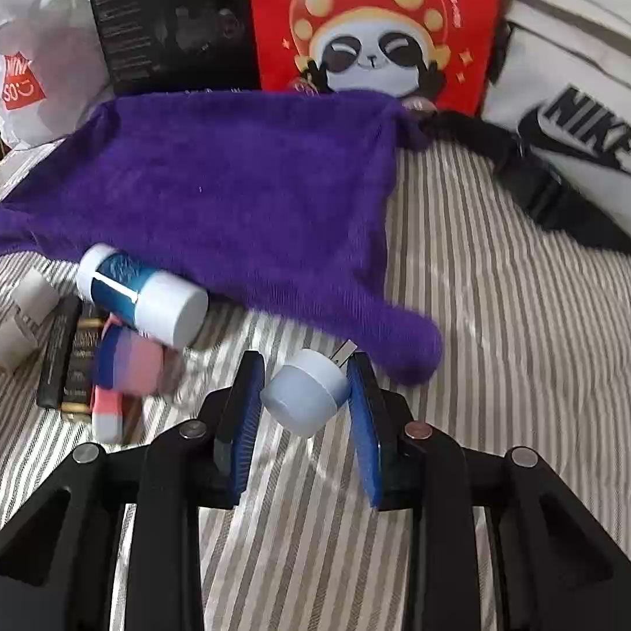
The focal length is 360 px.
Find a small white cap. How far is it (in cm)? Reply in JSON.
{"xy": [305, 391], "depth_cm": 10.4}
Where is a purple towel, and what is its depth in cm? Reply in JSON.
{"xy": [240, 192], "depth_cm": 26.4}
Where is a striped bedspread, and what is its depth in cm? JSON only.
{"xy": [530, 371], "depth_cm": 16.6}
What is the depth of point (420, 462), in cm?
7.0
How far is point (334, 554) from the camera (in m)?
0.118
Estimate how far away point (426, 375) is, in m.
0.157
